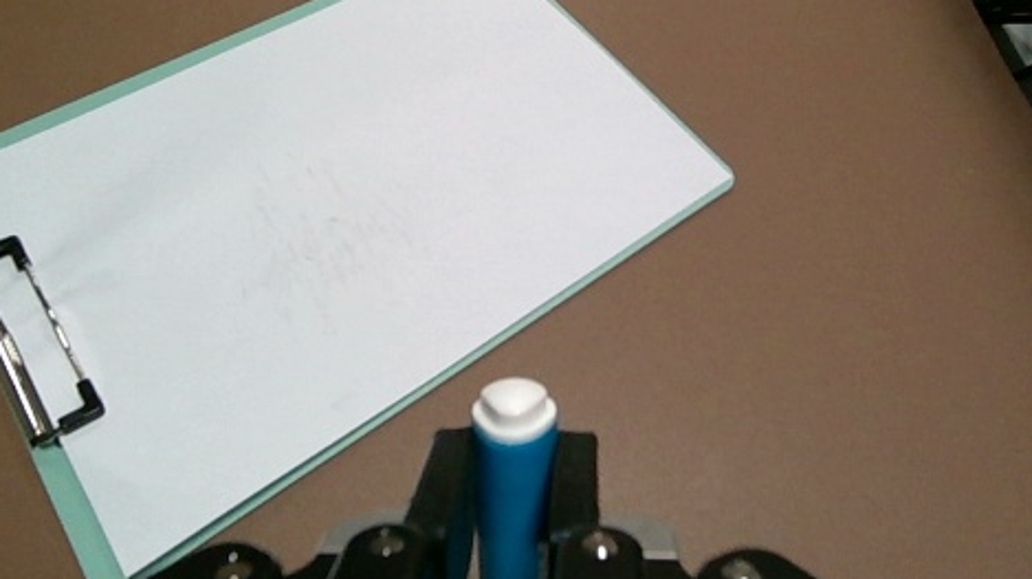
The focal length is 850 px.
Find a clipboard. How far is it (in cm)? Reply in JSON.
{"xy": [289, 227], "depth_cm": 37.7}
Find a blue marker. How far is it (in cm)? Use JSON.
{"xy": [513, 414], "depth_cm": 14.5}
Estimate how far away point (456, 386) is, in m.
0.343
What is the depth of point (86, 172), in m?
0.384
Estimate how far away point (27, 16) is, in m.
0.439
